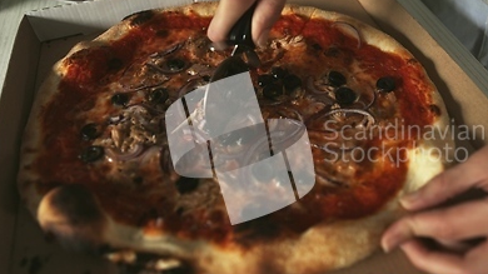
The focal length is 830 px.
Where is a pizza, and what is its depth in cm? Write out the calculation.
Position in the image: (187, 217)
Edges: (21, 160), (446, 130)
Size in pixels = √((446 - 21)² + (160 - 130)²) = 426 px
Real size ≈ 31.0 cm
Depth = focal length × real size / size in pixels = 830 × 31.0 / 426 = 60.4 cm
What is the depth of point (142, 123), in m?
0.612
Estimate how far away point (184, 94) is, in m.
0.635
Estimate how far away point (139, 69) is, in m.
0.665
